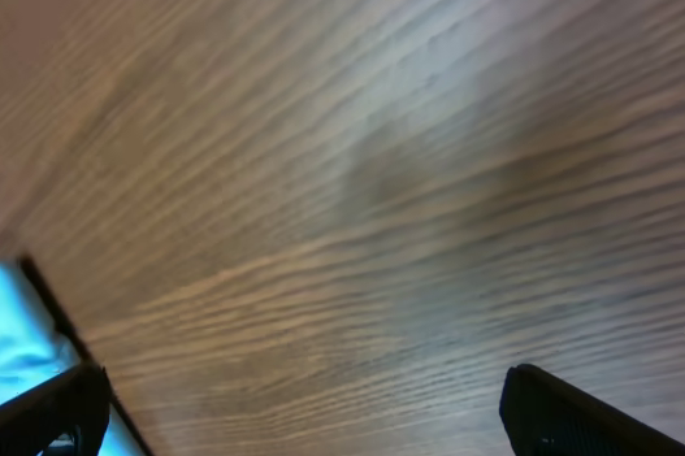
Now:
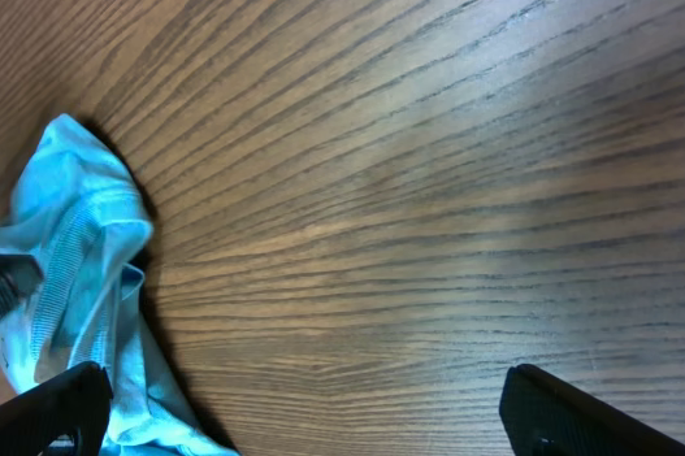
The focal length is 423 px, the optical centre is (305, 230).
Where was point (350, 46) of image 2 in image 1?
[228, 130]
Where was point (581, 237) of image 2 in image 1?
[410, 256]
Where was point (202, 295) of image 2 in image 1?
[140, 341]
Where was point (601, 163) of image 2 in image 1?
[411, 202]
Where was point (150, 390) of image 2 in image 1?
hidden
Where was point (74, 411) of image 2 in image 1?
on the gripper
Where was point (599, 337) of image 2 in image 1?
[439, 328]
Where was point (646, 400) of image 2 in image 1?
[478, 371]
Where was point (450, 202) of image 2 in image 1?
[319, 240]
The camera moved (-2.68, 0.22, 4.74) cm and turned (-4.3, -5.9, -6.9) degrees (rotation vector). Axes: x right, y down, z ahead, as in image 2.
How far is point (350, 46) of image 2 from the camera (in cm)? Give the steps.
Match in image 1: (228, 130)
Lens distortion: small
Without the rotation = (228, 130) rotated by (4.3, 5.9, 6.9) degrees = (286, 91)
Parallax in x = 286 − 350 = -64 px
Pixels from centre = 286 − 305 = -19 px
Depth = (focal length × move right − pixels from centre × move ahead) / parallax = (423 × (-2.68) − (-19) × 4.74) / (-64) = (-1133.64 − (-90.06)) / (-64) = -1043.58 / (-64) = 16.3 cm
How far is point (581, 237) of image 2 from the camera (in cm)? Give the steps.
Match in image 1: (410, 256)
Lens distortion: small
Without the rotation = (410, 256) rotated by (4.3, 5.9, 6.9) degrees = (455, 240)
Parallax in x = 455 − 581 = -126 px
Pixels from centre = 455 − 305 = 150 px
Depth = (focal length × move right − pixels from centre × move ahead) / parallax = (423 × (-2.68) − 150 × 4.74) / (-126) = (-1133.64 − 711) / (-126) = -1844.64 / (-126) = 14.6 cm
